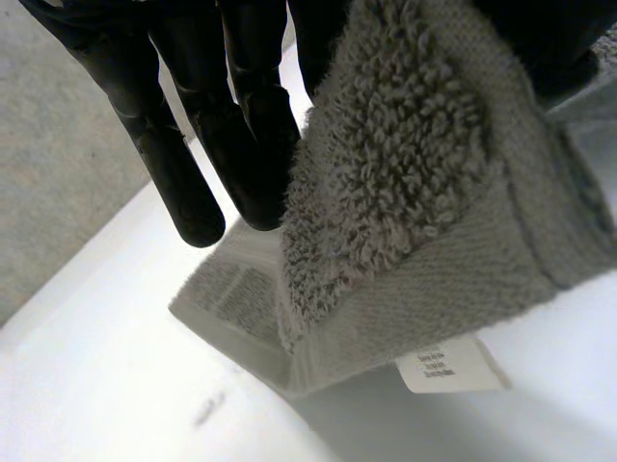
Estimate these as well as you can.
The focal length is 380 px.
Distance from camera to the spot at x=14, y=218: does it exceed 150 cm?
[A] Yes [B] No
B
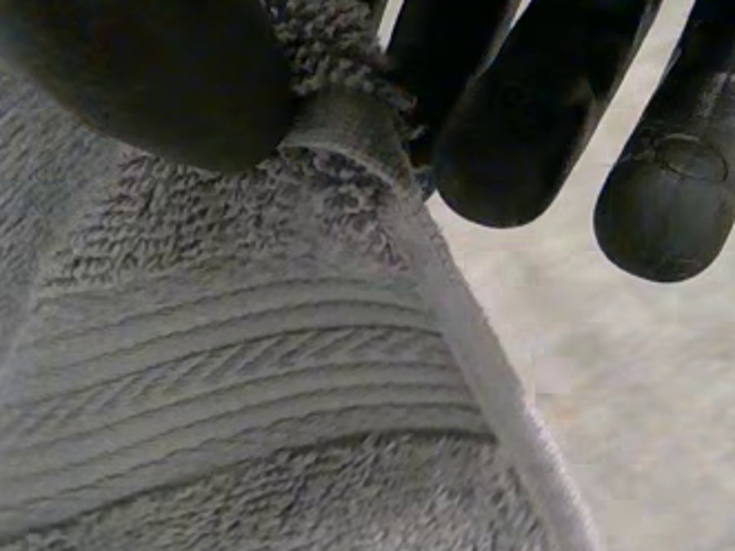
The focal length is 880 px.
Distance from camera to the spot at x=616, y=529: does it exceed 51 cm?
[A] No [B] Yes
B
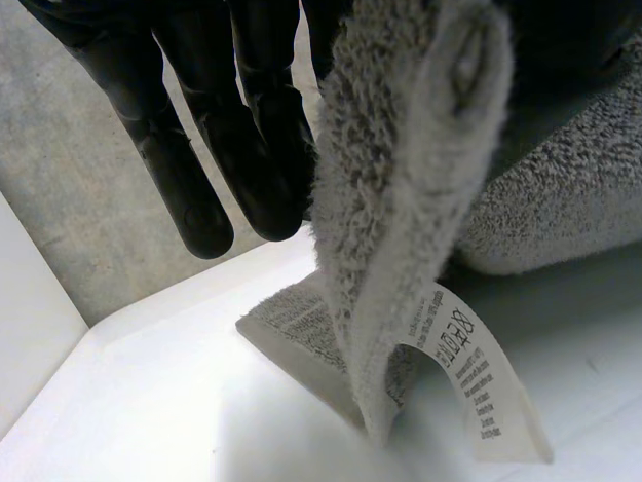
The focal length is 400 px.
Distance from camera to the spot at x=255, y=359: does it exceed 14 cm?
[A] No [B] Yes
B
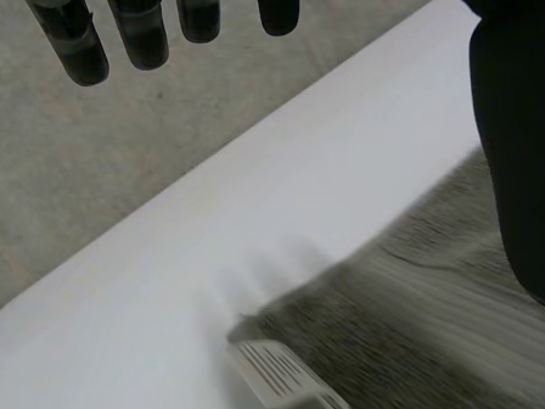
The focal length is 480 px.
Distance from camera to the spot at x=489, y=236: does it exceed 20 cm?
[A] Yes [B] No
A
